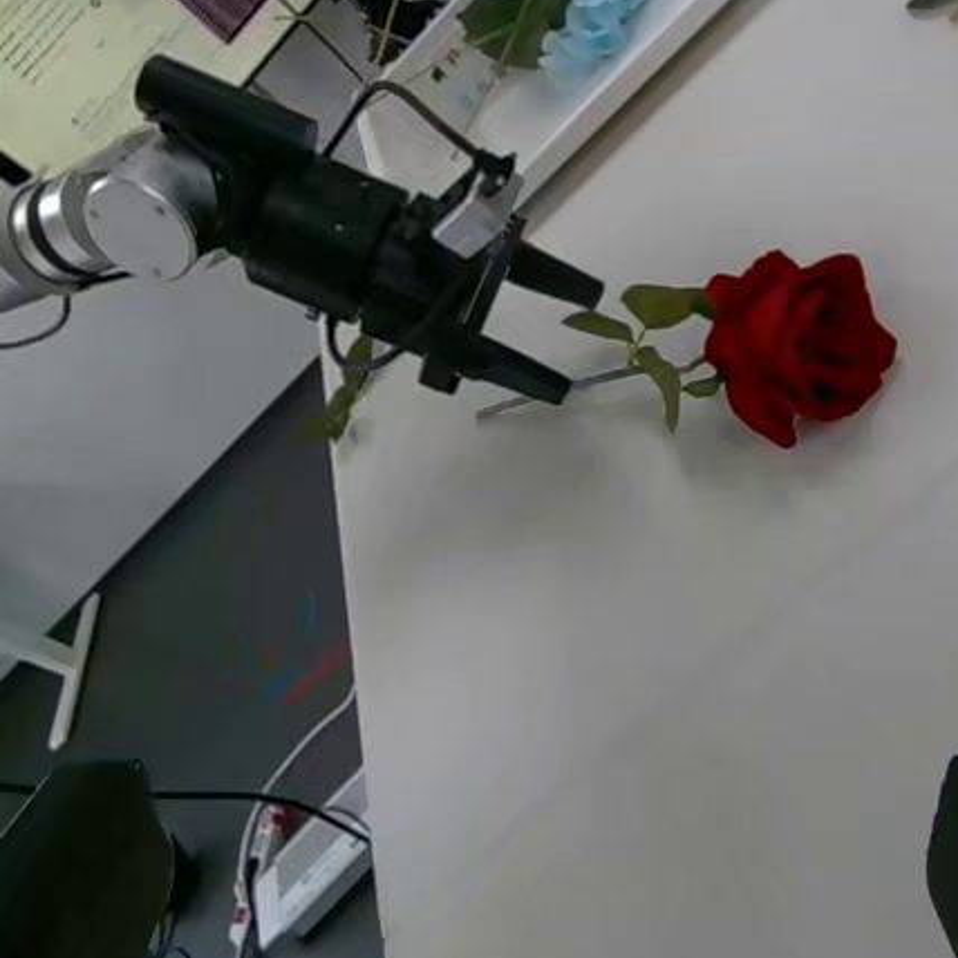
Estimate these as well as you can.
Give me the width of the rose at column 777, row 339, please.
=> 75 millimeters
Depth estimate for the rose at column 777, row 339, please.
=> 397 millimeters
